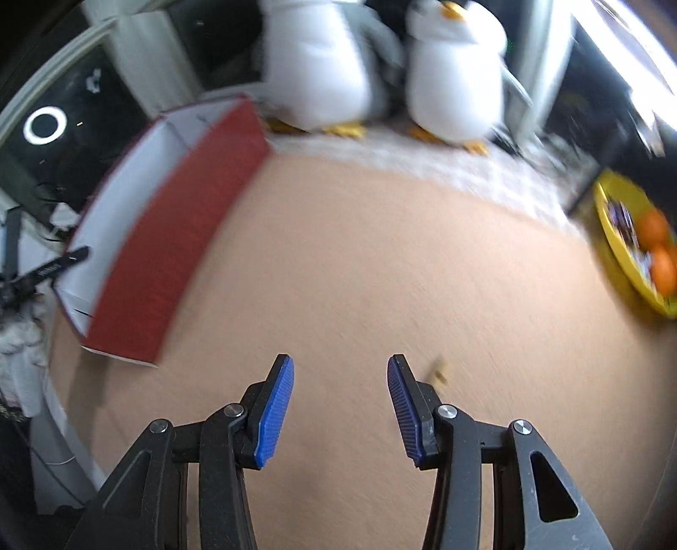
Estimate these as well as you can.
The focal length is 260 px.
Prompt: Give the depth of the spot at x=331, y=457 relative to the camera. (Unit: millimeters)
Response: 185 millimeters

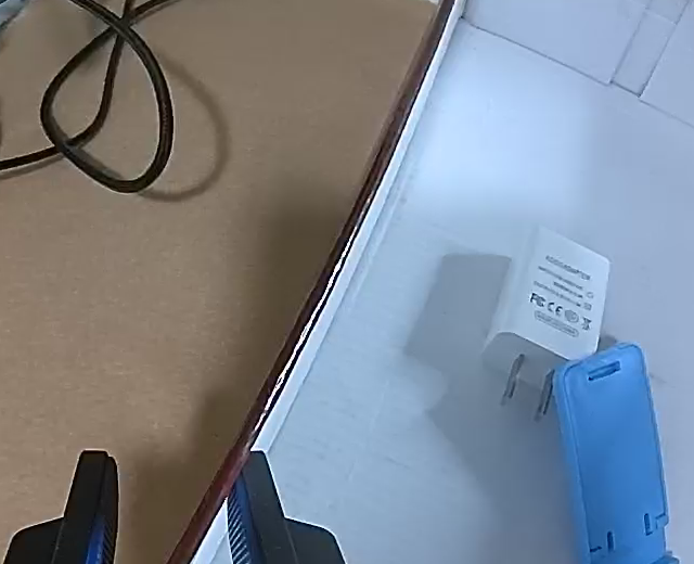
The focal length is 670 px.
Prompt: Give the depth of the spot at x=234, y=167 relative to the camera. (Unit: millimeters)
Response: 247 millimeters

